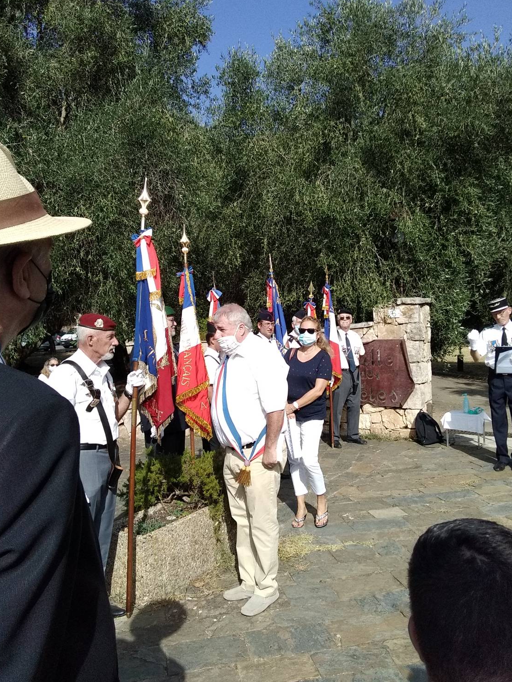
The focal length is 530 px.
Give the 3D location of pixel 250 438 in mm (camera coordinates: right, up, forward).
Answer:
(-39, -727, 3942)

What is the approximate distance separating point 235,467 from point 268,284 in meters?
5.96

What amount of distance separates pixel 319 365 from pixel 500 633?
14.5 feet

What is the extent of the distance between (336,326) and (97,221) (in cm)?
493

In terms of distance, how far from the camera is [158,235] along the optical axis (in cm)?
1137

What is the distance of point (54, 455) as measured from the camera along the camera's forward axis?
3.16ft

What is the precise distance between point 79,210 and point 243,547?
7.70 m

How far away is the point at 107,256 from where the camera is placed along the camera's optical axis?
10.4 meters

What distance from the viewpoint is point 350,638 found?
3439 mm

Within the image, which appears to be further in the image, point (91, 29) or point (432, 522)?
point (91, 29)

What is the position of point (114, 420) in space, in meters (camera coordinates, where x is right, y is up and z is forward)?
(-1.04, -0.59, 3.92)

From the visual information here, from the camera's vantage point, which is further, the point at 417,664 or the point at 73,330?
the point at 73,330

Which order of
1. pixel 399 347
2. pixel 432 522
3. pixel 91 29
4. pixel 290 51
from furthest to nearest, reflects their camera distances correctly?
pixel 290 51 > pixel 91 29 > pixel 399 347 > pixel 432 522

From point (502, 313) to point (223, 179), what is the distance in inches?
316

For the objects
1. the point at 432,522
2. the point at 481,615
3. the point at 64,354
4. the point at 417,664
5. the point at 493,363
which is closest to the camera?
the point at 481,615

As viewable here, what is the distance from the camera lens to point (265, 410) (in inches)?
154

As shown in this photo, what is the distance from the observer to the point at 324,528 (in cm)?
537

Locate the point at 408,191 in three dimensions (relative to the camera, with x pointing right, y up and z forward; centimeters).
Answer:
(340, 333, 1182)

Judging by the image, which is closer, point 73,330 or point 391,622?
point 391,622

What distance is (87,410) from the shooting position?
146 inches

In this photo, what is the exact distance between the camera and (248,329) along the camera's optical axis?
159 inches

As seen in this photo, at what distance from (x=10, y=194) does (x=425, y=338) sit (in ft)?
30.3

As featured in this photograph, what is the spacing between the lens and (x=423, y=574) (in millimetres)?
1158
